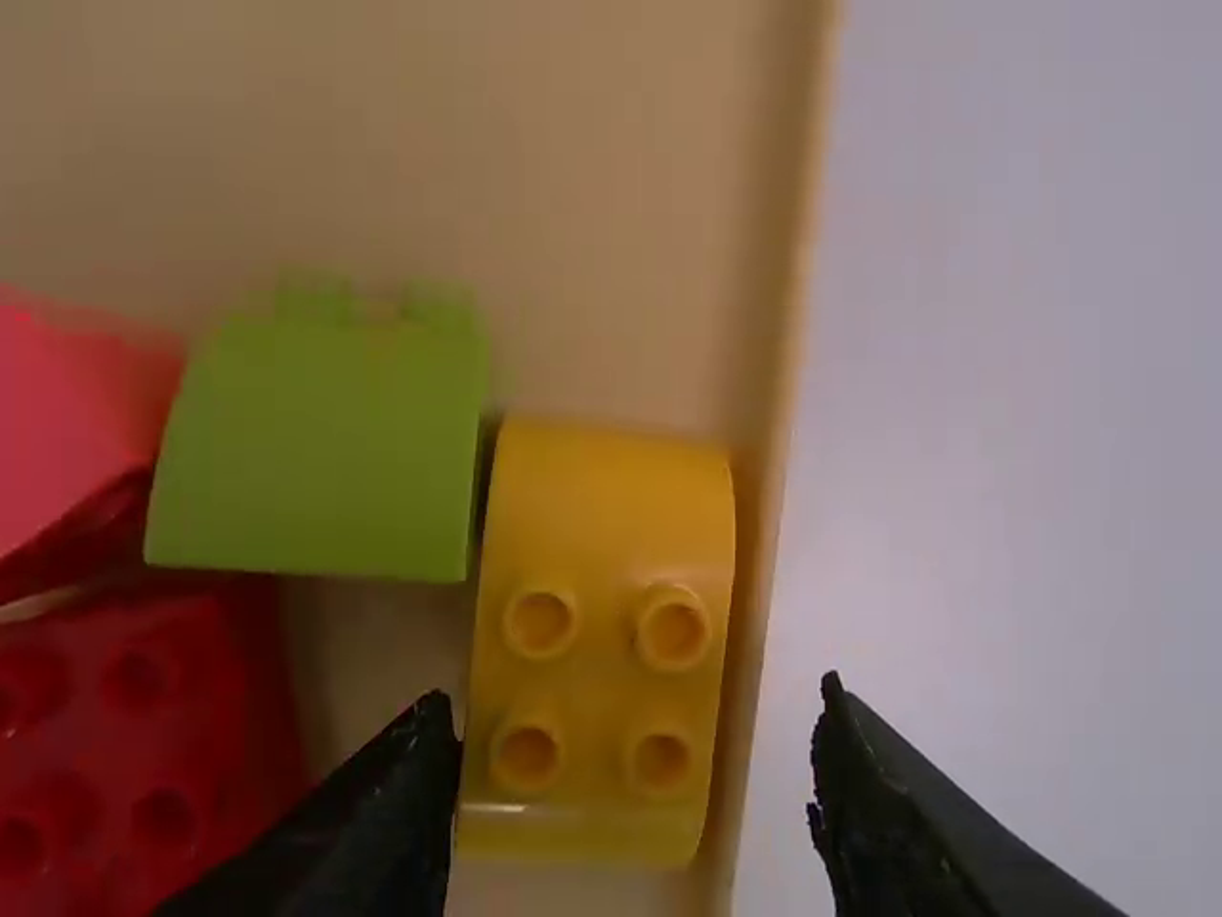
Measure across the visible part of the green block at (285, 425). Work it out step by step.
True span: about 3.3 cm
Endpoints: (170, 419), (478, 437)
Span in pixels = sqrt((478 - 170)^2 + (437 - 419)^2) = 309 px
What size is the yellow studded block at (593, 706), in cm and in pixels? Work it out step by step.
True span: about 5.5 cm
Endpoints: (579, 858), (620, 434)
Span in pixels = sqrt((620 - 579)^2 + (858 - 434)^2) = 426 px
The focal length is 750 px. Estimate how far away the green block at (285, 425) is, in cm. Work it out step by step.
Depth = focal length * true span / span in pixels = 750 * 3.3 / 309 = 8.0 cm
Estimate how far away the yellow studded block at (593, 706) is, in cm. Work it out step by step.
Depth = focal length * true span / span in pixels = 750 * 5.5 / 426 = 9.7 cm
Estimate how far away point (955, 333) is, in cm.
11.9
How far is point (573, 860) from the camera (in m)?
0.094
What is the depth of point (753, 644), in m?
0.117
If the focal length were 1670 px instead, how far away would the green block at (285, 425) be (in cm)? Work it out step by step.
Depth = focal length * true span / span in pixels = 1670 * 3.3 / 309 = 17.8 cm
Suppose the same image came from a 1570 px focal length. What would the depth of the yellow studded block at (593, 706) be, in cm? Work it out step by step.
Depth = focal length * true span / span in pixels = 1570 * 5.5 / 426 = 20.3 cm
